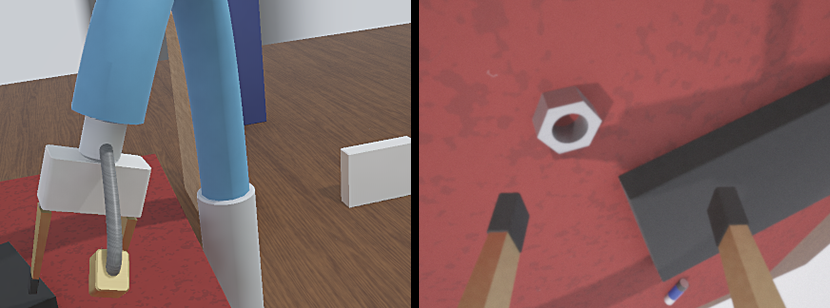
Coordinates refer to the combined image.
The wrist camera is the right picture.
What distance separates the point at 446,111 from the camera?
0.382ft

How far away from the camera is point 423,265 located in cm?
17.3

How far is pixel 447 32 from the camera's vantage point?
0.099 m

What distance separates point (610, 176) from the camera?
0.185 m

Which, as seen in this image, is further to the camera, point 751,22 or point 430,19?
point 751,22

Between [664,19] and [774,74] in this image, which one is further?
[774,74]

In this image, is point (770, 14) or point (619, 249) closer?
point (770, 14)

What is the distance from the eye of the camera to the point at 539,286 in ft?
0.816

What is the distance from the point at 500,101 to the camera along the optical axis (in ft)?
0.401

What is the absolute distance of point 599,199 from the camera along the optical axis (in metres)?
0.197

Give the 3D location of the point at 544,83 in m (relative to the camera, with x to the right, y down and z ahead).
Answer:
(-0.034, -0.030, 0.125)

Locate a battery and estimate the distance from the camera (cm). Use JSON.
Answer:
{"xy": [676, 291], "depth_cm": 39.3}

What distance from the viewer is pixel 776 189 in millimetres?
251

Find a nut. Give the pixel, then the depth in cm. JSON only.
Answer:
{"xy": [560, 107], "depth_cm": 11.9}

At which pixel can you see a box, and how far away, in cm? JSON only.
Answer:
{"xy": [751, 158], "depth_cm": 19.5}

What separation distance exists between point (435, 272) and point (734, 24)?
0.226 metres

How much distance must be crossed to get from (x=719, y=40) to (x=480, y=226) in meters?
0.168

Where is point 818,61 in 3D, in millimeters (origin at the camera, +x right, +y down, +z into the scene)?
(126, -60, 188)

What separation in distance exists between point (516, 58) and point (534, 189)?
0.261 feet

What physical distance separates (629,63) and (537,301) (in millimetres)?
240
